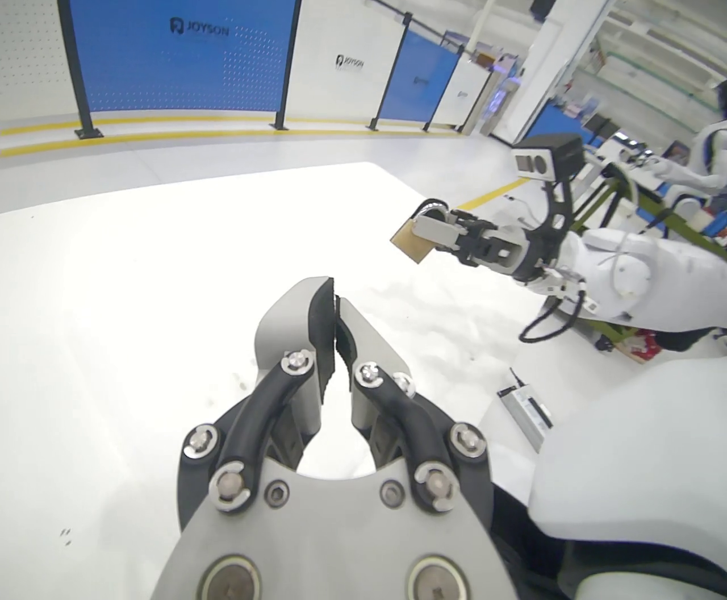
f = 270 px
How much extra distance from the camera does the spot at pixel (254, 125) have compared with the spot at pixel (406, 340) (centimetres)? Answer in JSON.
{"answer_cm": 184.4}

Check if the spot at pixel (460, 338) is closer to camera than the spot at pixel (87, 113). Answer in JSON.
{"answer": true}

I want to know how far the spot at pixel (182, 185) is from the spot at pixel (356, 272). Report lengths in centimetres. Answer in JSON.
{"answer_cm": 34.1}

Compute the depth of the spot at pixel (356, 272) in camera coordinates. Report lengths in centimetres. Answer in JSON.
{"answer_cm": 44.9}

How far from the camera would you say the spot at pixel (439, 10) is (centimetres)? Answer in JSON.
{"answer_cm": 417.7}

